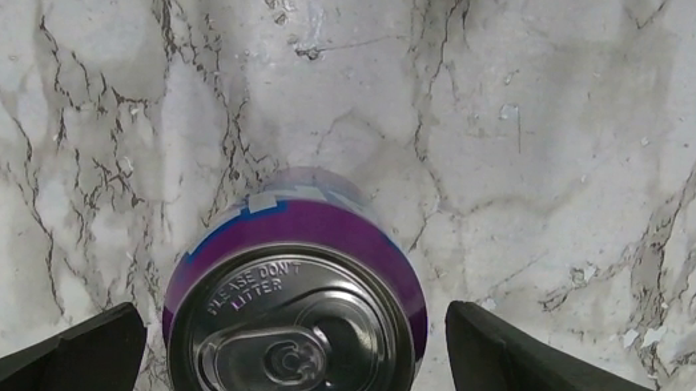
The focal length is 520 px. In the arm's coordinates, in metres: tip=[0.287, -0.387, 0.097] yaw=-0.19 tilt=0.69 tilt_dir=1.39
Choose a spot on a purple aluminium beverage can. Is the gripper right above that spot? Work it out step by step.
Purple aluminium beverage can: pixel (294, 309)
Spot straight below the gripper: (293, 313)
Gap right in the picture ≈ 0.003 m
Gap up in the picture ≈ 0.013 m
Picture right, in the arm's axes = (cos(yaw), sin(yaw)) = (cos(-0.19), sin(-0.19)) = (0.982, -0.189)
Picture up, in the arm's axes = (-sin(yaw), cos(yaw)) = (0.189, 0.982)
Move = gap right × picture right + gap up × picture up = 0.003 × (0.982, -0.189) + 0.013 × (0.189, 0.982) = (0.005, 0.012) m
New position = tip + move = (0.287, -0.387) + (0.005, 0.012) = (0.292, -0.375) m
Length of the move = √(0.005² + 0.012²) = 0.013 m
Lined up (within 0.02 m)? 0.013 < 0.02, so yes
